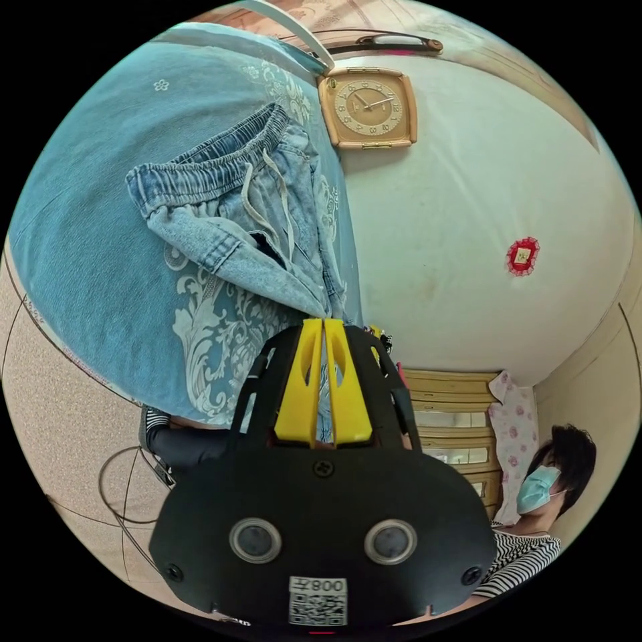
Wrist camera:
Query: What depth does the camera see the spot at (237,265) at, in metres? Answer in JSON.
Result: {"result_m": 0.199}
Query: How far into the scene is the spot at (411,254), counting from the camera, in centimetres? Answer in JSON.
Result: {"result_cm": 105.3}
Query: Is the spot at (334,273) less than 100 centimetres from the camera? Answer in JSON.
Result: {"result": true}
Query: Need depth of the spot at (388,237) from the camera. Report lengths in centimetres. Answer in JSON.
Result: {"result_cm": 101.9}
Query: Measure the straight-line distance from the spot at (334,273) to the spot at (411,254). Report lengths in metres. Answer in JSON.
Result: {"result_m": 0.785}
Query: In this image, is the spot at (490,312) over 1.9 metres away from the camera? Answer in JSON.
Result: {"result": false}
